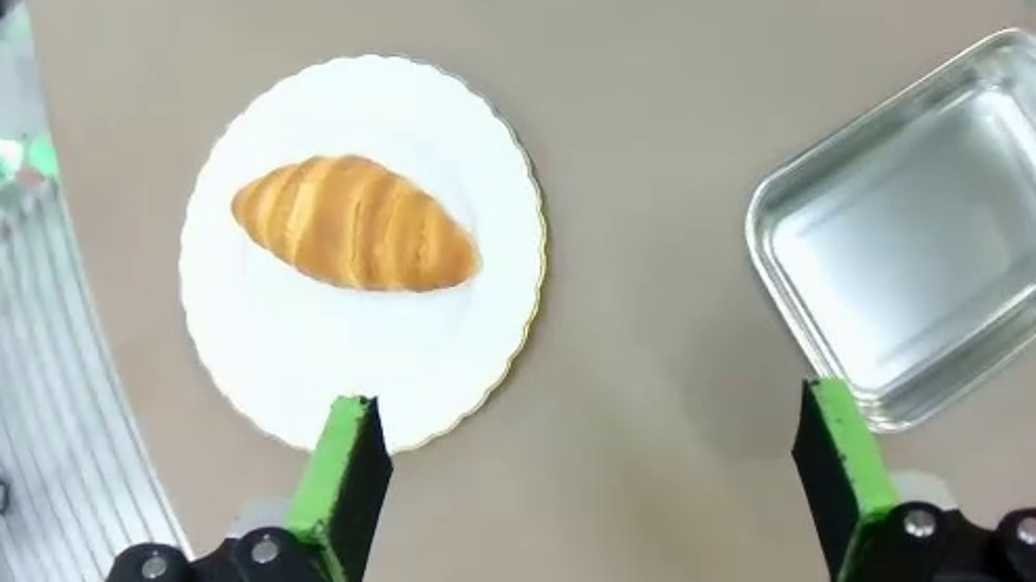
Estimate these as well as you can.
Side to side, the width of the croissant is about 0.070 m.
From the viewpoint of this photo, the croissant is 0.373 m away.
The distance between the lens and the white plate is 0.407 m.
